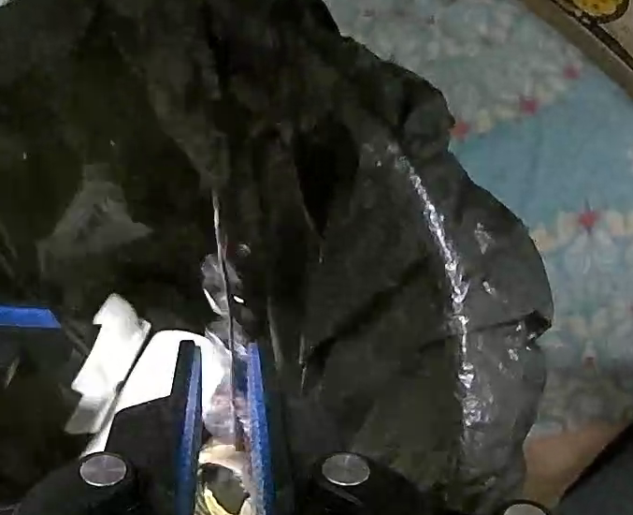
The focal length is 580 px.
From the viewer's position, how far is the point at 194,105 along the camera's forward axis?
0.498ft

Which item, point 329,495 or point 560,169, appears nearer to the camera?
point 329,495

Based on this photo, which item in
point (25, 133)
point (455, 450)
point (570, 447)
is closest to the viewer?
point (455, 450)

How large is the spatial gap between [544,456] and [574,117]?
0.17 meters

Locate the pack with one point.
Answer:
(227, 306)

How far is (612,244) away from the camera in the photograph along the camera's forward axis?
0.842 ft

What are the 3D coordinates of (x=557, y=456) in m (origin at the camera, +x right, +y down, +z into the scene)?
(0.117, 0.094, 0.246)

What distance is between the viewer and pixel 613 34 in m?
0.28

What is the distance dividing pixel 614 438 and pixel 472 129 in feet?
0.56

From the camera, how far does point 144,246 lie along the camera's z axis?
22.4 cm

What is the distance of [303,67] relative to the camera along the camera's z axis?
124mm

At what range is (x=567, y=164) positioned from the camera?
26.9 centimetres

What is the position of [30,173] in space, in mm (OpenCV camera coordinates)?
(-105, -31, 192)

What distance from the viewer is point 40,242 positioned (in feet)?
0.70

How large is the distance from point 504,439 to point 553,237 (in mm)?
189

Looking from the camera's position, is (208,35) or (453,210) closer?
(453,210)

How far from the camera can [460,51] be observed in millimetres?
293

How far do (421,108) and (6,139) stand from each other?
0.481ft
